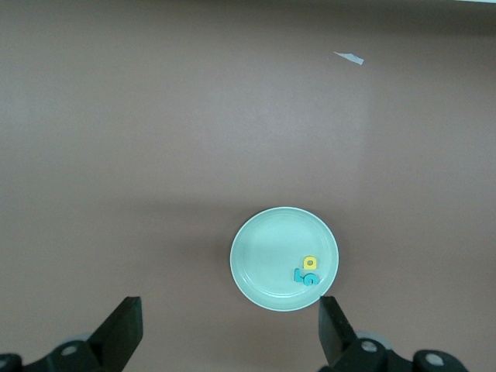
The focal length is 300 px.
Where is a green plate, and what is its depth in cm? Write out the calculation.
Location: (277, 248)
Endpoints: (246, 296), (321, 221)
Span in pixels = √((321 - 246)² + (296 - 221)²) = 106 px
Real span ≈ 19.6 cm
Distance from the camera = focal length × real span / span in pixels = 300 × 19.6 / 106 = 55.5 cm
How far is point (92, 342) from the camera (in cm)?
11.4
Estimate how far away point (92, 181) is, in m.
0.560
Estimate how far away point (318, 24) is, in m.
0.528
